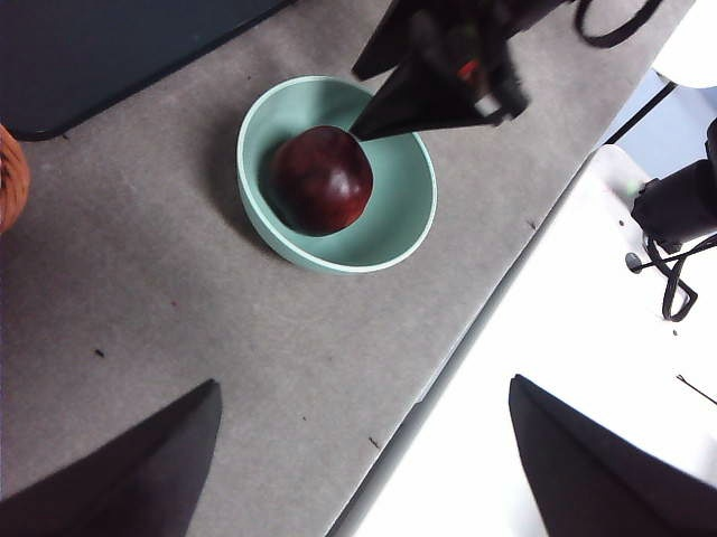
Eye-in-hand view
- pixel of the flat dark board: (91, 57)
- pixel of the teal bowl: (398, 214)
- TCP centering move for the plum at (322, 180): left: 0.026 m; up: 0.019 m
